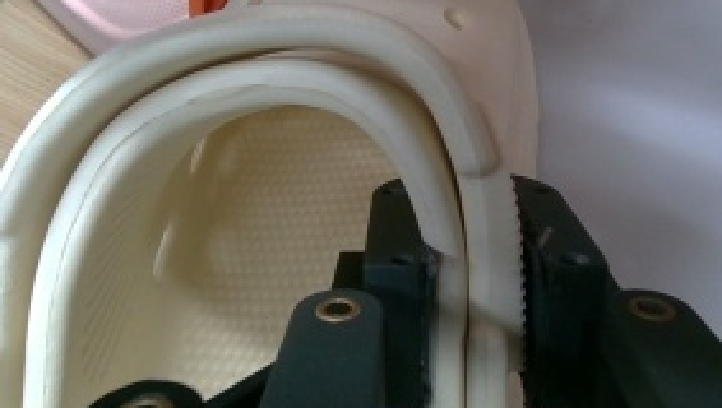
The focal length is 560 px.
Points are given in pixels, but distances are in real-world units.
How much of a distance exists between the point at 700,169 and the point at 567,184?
4.0 cm

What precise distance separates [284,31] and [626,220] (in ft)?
0.394

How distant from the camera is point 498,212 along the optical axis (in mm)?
82

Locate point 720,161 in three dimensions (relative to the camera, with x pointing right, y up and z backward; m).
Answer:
(0.111, 0.013, -0.159)

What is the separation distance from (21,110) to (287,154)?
0.584 ft

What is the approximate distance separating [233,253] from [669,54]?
161 mm

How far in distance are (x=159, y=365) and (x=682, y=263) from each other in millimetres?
147

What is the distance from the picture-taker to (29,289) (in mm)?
102

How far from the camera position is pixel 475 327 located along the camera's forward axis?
80 mm

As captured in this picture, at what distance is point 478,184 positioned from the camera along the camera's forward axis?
8.2cm

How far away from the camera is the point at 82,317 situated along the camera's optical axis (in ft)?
0.357

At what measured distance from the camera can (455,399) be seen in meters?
0.079

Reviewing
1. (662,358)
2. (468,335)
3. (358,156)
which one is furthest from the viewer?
(358,156)

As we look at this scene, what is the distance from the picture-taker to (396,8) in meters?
0.126

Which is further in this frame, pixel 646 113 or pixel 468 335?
pixel 646 113

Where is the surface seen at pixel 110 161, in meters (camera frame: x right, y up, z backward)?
(-0.042, 0.007, -0.099)

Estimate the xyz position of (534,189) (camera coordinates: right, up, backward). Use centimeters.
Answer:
(3.3, 0.3, -10.2)

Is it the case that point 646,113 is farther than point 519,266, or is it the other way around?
point 646,113

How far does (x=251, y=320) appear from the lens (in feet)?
0.546

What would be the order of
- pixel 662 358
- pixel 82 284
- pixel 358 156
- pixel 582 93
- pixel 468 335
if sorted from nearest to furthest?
pixel 662 358 < pixel 468 335 < pixel 82 284 < pixel 358 156 < pixel 582 93

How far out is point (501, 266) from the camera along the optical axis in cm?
8.0

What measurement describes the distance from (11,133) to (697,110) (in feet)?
0.939

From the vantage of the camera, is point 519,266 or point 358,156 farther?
point 358,156
